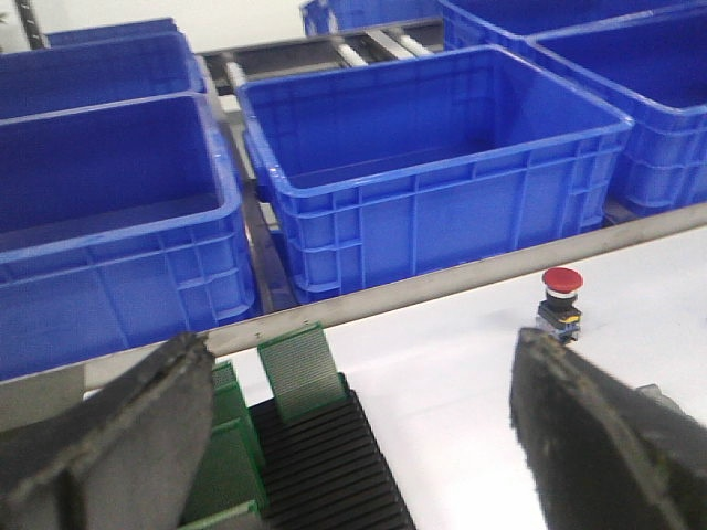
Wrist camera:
- What's the distance from my viewpoint to the standing board at (301, 370) in mm?
- The standing board at (301, 370) sits 473 mm from the camera.
- At what distance from the camera does point (106, 251) appear in mm?
- The distance from the camera to point (106, 251) is 502 mm.
- Range to the rack at (331, 463) in mm?
- The rack at (331, 463) is at a depth of 431 mm.
- Roughly how much farther back than point (129, 497) is point (438, 108) in mm?
- The distance from the camera to point (438, 108) exceeds that to point (129, 497) by 800 mm.
- Compared to point (358, 204), how much farther from the lens is point (425, 35) in mm?
- From the camera, point (425, 35) is more distant than point (358, 204) by 895 mm.
- In this picture, how far from the camera is point (377, 278) in mm?
- The estimated depth of point (377, 278) from the camera is 641 mm.
- Is the separation between point (495, 179) and the camera under 400 mm?
- No.
- how far is it the rack at (331, 463) to the standing board at (301, 370)
Give it in mm.
- The standing board at (301, 370) lies at a distance from the rack at (331, 463) of about 81 mm.
